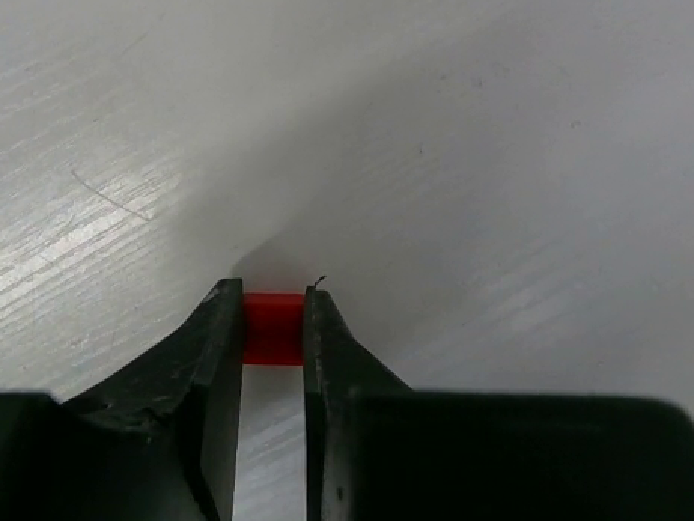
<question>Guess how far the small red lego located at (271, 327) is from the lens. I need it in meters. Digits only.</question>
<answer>0.140</answer>
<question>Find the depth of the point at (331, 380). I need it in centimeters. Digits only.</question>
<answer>8.6</answer>
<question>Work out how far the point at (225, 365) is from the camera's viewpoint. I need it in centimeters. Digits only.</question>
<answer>10.0</answer>
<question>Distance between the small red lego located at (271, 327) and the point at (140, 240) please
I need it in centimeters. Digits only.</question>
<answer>4.0</answer>
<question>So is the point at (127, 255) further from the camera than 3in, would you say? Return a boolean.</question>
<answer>true</answer>
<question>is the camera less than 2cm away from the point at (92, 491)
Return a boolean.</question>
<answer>false</answer>
